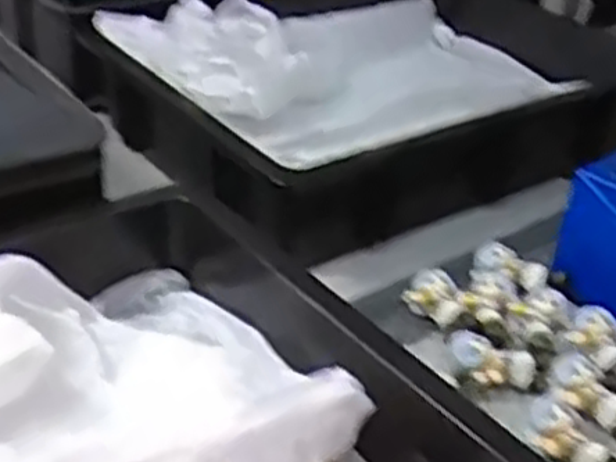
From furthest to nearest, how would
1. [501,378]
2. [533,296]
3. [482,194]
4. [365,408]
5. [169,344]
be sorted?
[482,194], [533,296], [501,378], [169,344], [365,408]

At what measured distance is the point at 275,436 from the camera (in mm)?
415

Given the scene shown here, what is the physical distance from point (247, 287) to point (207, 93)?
233mm

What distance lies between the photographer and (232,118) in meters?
0.74

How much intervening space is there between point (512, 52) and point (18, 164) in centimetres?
54.7

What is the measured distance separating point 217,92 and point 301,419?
37.9 centimetres

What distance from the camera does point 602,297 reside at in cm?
60.9

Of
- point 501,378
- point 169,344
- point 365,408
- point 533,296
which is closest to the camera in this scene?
point 365,408

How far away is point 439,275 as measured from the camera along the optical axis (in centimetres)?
61.7

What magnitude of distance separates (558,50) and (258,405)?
586 mm

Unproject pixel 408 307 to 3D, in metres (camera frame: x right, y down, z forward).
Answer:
(0.068, 0.052, 0.621)

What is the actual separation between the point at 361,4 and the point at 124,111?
10.97 inches

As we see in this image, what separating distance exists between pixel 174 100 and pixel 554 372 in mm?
341

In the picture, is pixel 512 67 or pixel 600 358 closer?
pixel 600 358

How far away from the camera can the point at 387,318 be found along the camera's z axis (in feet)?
2.04

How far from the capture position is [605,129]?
0.79 m

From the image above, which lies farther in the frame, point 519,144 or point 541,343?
point 519,144

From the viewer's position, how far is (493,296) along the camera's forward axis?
608mm

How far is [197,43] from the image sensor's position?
0.73 metres

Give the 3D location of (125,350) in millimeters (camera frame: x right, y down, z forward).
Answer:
(-95, 62, 483)

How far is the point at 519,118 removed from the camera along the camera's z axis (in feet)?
2.49

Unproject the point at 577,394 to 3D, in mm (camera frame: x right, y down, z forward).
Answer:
(158, 96, 535)

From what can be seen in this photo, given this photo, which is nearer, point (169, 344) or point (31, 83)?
point (169, 344)
